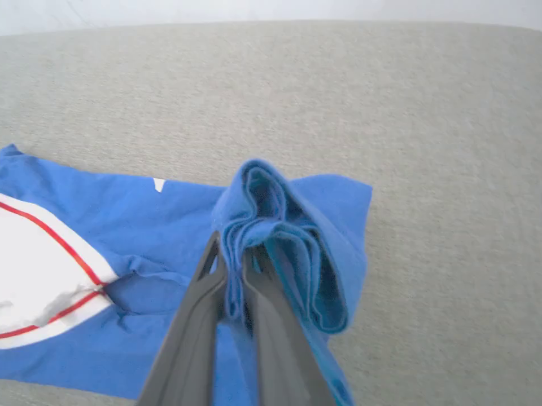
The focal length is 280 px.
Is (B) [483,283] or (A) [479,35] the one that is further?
(A) [479,35]

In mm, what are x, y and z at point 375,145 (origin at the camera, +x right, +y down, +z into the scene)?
(92, -52, 260)

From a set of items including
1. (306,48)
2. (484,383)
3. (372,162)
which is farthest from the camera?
(306,48)

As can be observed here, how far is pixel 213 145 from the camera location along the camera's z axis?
262 millimetres

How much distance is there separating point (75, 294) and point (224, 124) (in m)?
0.196

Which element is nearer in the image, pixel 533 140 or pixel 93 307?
pixel 93 307

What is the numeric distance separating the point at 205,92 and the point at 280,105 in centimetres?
8.5

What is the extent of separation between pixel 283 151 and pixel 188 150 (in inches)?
3.58

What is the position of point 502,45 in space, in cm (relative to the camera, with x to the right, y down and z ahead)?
(26.7, -18.2, 34.0)

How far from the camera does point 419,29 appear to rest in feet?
1.149

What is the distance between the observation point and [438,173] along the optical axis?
9.75 inches

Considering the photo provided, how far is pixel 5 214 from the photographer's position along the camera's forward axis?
8.40 inches

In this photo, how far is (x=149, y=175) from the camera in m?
0.247

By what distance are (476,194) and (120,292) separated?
29.3cm

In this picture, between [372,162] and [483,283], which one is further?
[372,162]

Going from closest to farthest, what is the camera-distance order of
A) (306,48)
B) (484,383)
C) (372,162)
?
(484,383), (372,162), (306,48)

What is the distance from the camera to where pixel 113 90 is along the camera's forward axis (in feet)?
1.021

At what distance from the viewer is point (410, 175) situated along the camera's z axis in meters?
0.246

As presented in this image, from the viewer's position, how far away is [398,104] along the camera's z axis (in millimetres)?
285

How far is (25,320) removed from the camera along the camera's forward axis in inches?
7.54

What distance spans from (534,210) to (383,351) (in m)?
0.165

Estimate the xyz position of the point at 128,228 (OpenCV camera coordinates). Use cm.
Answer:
(-11.9, 2.2, 21.8)

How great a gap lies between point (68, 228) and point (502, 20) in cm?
69.3
